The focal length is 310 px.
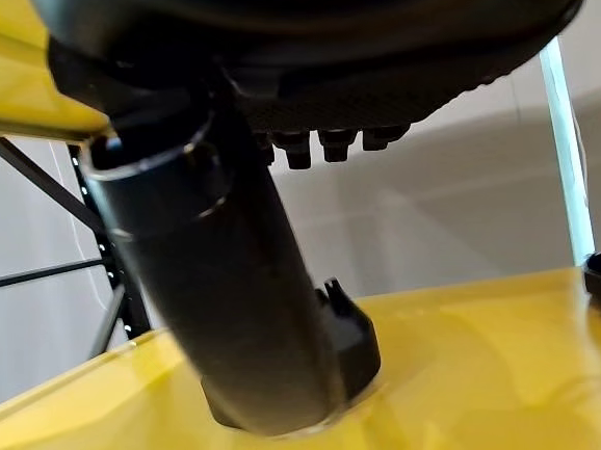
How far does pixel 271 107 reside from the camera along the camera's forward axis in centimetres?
5.3

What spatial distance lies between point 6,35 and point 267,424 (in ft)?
0.453

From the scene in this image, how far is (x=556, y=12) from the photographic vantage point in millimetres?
64

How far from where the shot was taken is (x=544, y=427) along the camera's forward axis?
10.8 centimetres

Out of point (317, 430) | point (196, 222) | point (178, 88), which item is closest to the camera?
point (196, 222)

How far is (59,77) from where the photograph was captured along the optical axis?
0.056 meters

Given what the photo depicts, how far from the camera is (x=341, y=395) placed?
0.083m

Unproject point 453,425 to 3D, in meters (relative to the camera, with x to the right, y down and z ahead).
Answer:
(0.063, 0.082, 0.123)

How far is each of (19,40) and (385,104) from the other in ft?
0.398

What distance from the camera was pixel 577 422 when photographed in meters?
0.101

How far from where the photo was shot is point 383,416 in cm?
13.1

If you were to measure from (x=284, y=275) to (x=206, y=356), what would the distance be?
0.078 ft

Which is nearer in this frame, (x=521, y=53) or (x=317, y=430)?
(x=521, y=53)

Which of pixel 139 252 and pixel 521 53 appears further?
pixel 521 53

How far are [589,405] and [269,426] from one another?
0.417 ft

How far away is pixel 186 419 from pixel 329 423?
0.093 meters

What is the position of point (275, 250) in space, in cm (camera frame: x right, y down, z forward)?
(-0.4, 0.4, 4.8)

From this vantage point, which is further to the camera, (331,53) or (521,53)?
(521,53)

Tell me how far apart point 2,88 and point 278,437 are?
181 mm

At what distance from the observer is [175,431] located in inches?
5.54

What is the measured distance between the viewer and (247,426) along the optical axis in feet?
0.269

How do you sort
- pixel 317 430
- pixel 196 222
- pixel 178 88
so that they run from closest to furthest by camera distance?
pixel 196 222, pixel 178 88, pixel 317 430

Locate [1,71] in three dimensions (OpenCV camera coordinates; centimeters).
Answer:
(-10.5, -5.4, 11.4)
